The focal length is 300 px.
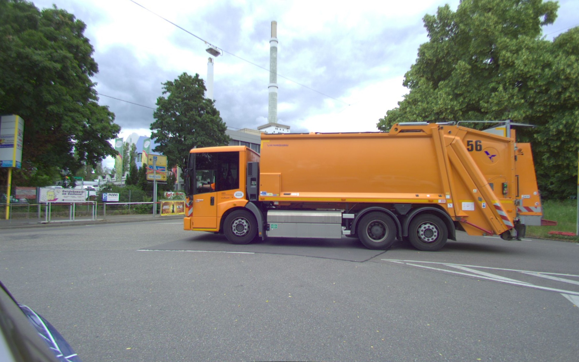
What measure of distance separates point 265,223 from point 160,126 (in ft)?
62.6

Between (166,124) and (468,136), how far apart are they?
2093 cm

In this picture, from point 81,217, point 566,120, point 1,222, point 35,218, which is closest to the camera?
point 566,120

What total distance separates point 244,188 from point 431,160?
5.15 m

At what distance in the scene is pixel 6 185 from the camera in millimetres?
17105

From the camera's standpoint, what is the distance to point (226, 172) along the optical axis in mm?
11135

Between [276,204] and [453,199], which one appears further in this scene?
[276,204]

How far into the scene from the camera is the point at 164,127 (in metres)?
24.6

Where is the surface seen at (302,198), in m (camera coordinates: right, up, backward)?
(0.50, -0.50, -8.42)

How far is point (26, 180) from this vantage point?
17.9 meters

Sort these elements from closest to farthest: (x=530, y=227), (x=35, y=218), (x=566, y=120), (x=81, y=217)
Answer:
(x=530, y=227) → (x=566, y=120) → (x=35, y=218) → (x=81, y=217)

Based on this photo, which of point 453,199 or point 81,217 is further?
point 81,217

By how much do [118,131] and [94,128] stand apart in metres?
1.39

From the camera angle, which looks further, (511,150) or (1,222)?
(1,222)

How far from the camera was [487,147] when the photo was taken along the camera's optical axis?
25.6 ft

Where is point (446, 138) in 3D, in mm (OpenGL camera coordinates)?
(4302, 1062, -8026)

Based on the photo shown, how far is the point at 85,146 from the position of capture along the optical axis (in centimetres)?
1992

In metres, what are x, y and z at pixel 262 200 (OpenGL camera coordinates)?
(-0.66, -0.57, -8.75)

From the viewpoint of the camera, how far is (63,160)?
724 inches

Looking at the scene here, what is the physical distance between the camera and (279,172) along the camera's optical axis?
10510mm

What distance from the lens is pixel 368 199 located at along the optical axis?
8108 mm

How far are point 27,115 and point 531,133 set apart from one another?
855 inches

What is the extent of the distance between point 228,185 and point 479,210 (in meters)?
7.61
